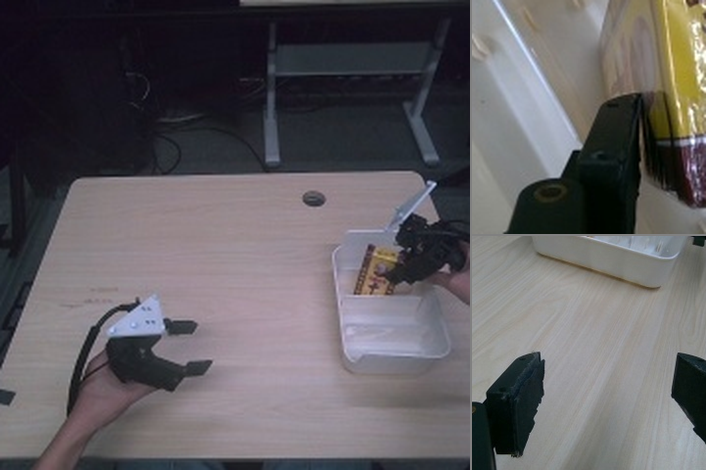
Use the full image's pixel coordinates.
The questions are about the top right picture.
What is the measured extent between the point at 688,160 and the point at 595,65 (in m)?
0.13

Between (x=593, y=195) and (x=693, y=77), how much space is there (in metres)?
0.03

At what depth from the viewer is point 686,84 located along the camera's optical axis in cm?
6.9

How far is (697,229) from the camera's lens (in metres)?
0.18

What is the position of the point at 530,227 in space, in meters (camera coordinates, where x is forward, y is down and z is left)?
(0.063, 0.016, 0.008)

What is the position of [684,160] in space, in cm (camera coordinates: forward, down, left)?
(6.8, 0.7, -1.7)

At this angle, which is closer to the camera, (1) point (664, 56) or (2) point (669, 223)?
(1) point (664, 56)

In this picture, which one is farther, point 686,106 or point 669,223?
point 669,223

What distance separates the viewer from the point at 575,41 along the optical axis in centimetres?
19.2

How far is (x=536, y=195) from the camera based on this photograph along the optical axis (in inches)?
2.78

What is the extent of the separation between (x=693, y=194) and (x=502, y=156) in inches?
5.47

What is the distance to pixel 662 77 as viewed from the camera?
7.1 centimetres

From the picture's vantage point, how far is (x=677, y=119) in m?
0.07

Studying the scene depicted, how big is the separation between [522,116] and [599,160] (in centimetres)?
12.5

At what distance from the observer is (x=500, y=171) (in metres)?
0.20

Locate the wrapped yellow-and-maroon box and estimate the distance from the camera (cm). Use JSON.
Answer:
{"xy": [705, 30], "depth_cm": 6.9}

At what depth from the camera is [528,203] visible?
0.07 metres
